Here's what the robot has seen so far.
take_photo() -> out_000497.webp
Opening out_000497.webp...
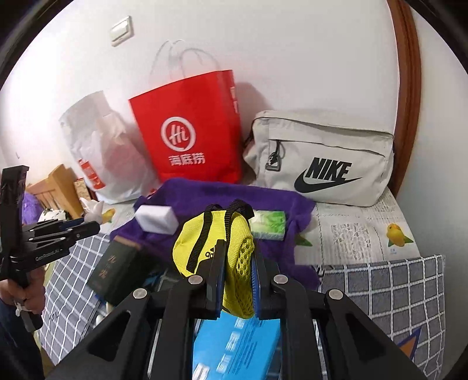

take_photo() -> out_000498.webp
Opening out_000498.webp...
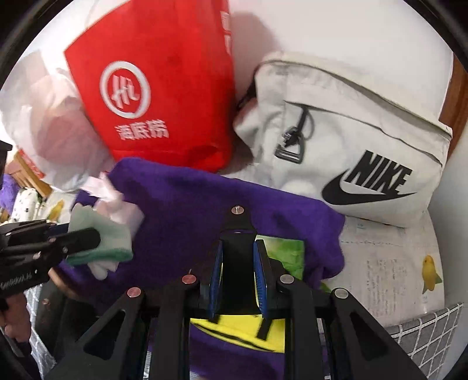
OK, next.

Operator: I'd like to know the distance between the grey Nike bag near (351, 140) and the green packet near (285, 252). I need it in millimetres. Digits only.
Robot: 134
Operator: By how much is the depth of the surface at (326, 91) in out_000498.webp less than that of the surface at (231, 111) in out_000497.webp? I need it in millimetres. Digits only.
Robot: 216
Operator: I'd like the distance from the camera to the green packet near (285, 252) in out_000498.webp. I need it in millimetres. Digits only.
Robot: 171
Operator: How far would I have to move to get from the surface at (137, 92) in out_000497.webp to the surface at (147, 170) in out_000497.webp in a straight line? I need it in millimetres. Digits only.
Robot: 250
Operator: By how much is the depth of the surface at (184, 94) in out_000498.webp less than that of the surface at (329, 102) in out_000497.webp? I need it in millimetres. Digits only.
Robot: 211
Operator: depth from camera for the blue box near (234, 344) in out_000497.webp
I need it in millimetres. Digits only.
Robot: 143
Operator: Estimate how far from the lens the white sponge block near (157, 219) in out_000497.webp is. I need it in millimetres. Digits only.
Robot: 308
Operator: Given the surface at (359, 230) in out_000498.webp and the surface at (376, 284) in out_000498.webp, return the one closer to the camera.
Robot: surface at (376, 284) in out_000498.webp
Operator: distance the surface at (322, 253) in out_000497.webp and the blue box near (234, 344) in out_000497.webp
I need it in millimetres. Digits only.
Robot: 209
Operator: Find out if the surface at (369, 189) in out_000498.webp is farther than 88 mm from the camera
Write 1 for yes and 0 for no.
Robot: 1
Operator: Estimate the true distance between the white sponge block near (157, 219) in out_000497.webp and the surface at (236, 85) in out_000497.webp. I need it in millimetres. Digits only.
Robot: 366
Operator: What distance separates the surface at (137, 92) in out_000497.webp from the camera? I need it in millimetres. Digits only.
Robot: 415
